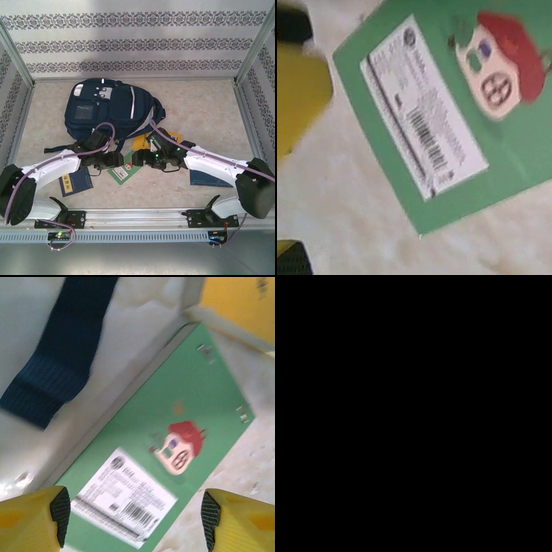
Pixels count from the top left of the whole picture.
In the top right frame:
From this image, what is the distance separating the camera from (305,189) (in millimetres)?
307

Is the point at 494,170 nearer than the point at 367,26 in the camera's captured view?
Yes

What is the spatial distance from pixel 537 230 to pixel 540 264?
14mm

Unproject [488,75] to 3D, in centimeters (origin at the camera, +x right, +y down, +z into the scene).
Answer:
(2.5, -2.1, 16.6)

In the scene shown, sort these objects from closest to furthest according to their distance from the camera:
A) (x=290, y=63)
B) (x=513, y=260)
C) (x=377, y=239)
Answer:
(x=290, y=63) < (x=513, y=260) < (x=377, y=239)

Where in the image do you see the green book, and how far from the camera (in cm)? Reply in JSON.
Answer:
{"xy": [547, 36], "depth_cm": 14.4}

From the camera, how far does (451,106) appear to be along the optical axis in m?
0.18

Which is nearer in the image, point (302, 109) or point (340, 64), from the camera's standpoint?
point (302, 109)

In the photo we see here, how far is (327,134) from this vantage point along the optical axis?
275mm

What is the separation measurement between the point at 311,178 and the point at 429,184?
0.365 ft

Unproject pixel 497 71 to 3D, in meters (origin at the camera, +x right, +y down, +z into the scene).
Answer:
(0.028, -0.022, 0.162)

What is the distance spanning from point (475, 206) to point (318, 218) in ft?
0.45

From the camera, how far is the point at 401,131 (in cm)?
20.9

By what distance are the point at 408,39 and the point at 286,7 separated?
1.85 inches

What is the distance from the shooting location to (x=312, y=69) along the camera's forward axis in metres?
0.14

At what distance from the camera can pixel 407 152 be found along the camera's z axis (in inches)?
8.26

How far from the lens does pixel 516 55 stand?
0.15 metres

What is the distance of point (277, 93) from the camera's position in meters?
0.13
